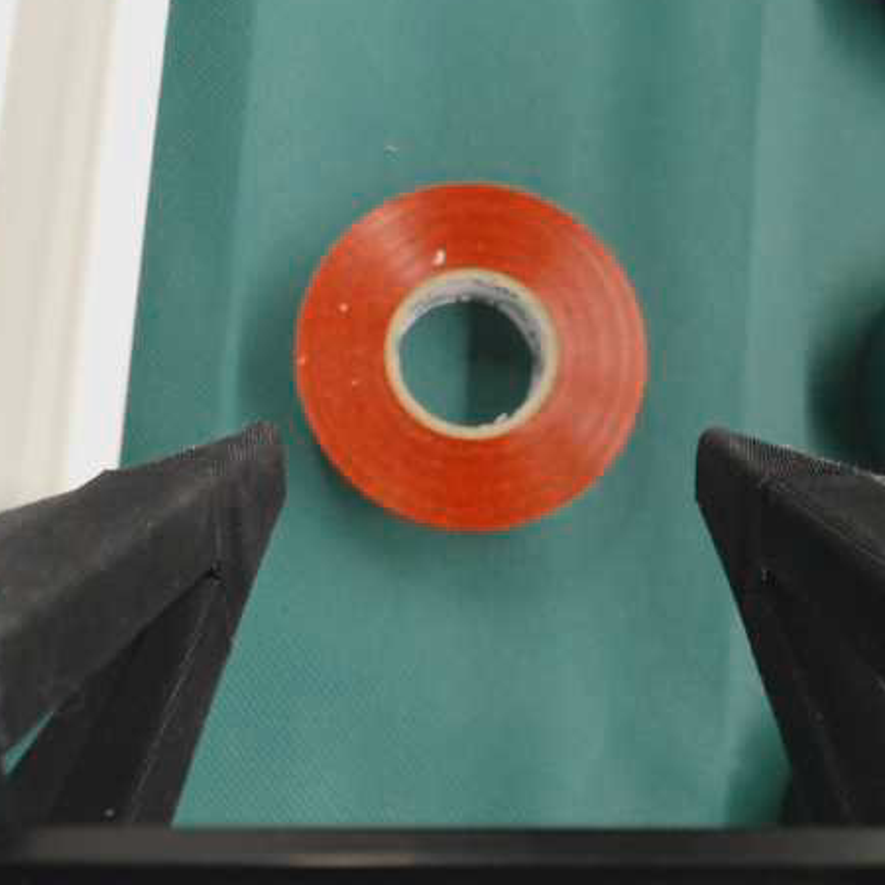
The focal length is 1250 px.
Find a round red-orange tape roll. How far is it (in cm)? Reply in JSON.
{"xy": [435, 246], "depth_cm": 26.7}
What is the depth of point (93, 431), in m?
0.229
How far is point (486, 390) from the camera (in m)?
0.281
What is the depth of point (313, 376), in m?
0.259
